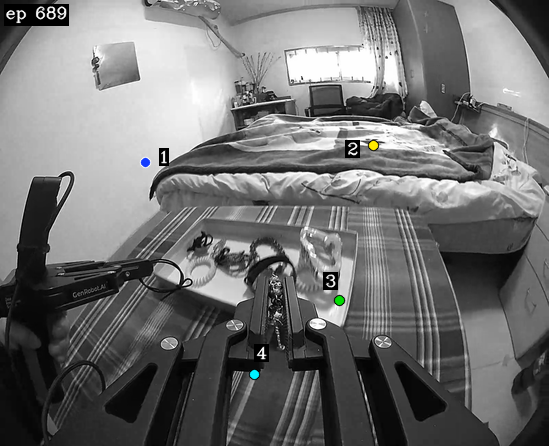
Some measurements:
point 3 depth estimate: 0.237 m
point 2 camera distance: 0.907 m
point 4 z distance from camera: 0.179 m
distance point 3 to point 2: 0.942 m
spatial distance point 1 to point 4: 1.679 m
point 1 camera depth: 1.368 m
